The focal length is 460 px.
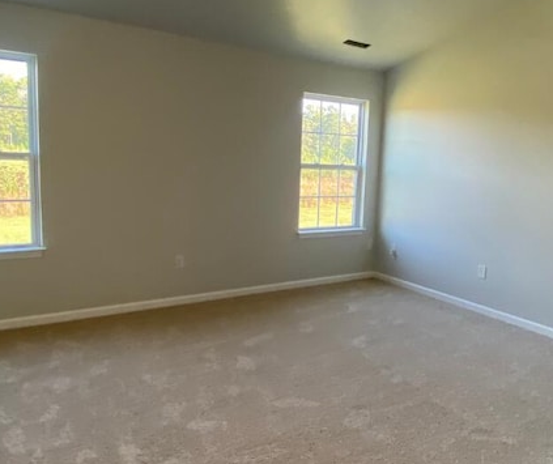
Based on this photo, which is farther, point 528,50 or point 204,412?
point 528,50

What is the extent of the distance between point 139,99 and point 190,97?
0.46 m

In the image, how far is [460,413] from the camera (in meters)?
2.63

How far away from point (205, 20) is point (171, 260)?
7.02 ft

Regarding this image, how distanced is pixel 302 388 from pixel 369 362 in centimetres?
62

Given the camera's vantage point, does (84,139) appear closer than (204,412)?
No

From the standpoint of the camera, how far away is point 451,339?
3.68m

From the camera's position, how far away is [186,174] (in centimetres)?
420

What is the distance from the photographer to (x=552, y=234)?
3716 mm

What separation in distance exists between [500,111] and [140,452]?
3777 mm

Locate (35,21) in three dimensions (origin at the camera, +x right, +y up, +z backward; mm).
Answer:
(-1820, 1596, -3374)

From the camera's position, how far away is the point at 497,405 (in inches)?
107

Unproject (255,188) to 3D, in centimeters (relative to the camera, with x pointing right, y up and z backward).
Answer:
(-21, 44, -459)

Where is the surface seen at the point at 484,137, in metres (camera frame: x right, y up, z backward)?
(1.92, 0.87, -4.11)

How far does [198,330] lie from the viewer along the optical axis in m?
3.74

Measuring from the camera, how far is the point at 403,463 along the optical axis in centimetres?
219

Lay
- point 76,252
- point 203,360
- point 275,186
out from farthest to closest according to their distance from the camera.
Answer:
point 275,186, point 76,252, point 203,360

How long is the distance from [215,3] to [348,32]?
1.29 m

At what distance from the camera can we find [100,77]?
3671mm

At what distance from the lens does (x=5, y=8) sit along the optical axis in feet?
10.7

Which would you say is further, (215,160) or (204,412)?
(215,160)

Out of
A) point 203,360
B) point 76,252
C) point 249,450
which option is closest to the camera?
point 249,450

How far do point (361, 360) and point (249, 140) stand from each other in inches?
91.4
